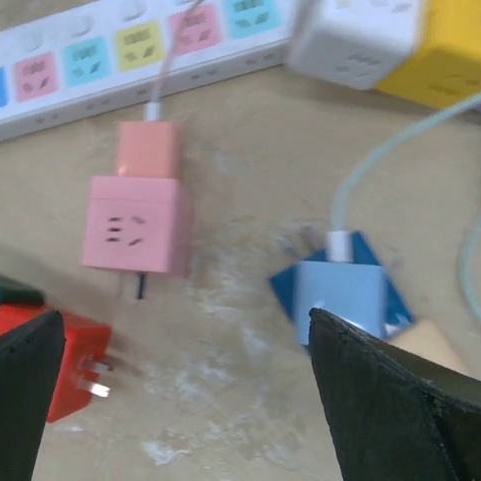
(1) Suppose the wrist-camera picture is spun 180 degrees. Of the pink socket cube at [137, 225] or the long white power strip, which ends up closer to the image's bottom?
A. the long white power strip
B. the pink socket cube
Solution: A
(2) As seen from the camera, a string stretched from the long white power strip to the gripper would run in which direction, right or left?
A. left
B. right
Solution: B
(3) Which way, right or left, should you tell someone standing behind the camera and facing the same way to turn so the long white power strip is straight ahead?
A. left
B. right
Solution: A
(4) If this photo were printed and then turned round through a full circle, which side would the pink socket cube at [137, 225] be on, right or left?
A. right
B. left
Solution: B
